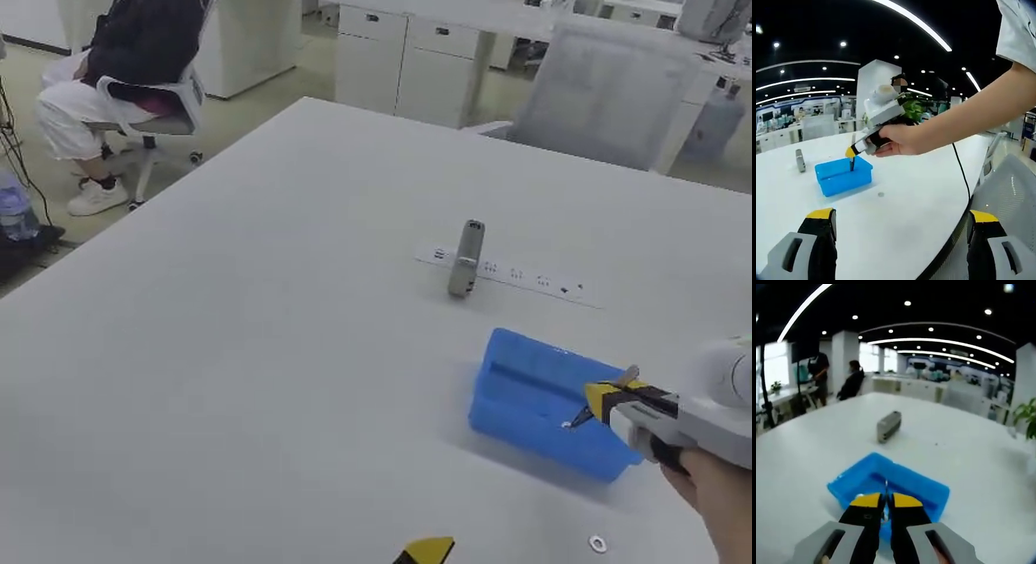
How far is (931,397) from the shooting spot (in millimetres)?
2402

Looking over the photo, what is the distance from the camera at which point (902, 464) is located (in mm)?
299

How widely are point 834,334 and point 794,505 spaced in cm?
455.0

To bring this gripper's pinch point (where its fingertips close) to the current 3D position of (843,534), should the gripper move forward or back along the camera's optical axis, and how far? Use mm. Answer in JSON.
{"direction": "back", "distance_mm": 82}

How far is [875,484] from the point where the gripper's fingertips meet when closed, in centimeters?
12.6

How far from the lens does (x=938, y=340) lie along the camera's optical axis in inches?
138.05

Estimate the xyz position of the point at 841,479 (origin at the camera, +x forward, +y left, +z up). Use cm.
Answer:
(18.2, 9.3, -9.6)

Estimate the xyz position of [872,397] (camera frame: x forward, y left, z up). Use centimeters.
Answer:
(91.8, 17.8, 20.4)

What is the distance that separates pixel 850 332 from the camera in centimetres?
292.7

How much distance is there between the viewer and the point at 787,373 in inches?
102.33

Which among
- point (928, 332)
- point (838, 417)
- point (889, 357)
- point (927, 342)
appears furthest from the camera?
point (889, 357)

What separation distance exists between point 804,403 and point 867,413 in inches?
73.46

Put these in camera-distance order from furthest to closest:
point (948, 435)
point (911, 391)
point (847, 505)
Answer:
point (911, 391) > point (948, 435) > point (847, 505)

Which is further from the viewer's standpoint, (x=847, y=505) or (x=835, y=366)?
(x=835, y=366)

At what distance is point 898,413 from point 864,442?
0.153 metres

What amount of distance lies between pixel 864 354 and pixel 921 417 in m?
5.122

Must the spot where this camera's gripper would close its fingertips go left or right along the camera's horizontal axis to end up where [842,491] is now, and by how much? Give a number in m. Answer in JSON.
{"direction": "left", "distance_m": 0.090}

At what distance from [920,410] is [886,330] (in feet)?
14.147

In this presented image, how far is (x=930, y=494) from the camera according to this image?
191 mm

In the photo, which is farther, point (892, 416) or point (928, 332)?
point (928, 332)

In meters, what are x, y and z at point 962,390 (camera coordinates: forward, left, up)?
(1.284, -0.791, 0.407)

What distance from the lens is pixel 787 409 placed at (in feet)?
5.902

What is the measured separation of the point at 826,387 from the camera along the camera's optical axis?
2127mm

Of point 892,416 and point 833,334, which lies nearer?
point 892,416

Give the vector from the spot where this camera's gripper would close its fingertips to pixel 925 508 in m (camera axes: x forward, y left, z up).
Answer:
(0.063, -0.066, -0.084)

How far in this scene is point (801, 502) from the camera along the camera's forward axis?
0.501ft

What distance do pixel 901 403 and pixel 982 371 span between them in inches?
217.47
